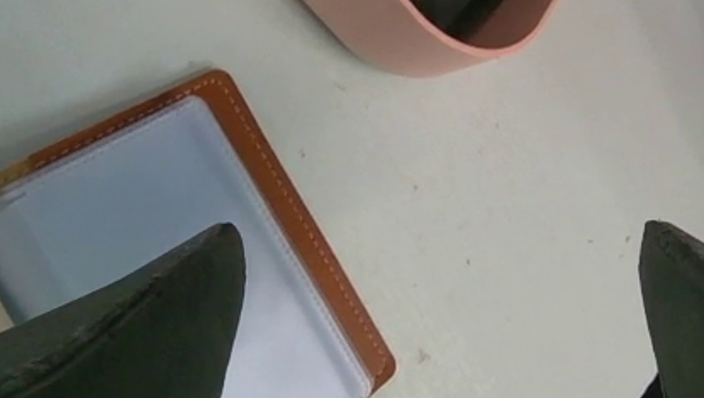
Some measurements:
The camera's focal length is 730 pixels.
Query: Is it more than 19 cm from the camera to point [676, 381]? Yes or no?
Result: No.
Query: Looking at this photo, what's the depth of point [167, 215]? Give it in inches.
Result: 7.4 in.
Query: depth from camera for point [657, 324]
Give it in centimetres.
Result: 13.2 cm.
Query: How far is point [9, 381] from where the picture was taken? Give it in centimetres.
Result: 7.9 cm.
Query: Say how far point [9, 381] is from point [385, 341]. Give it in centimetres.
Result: 16.1 cm.
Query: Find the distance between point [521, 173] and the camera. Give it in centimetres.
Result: 27.1 cm.
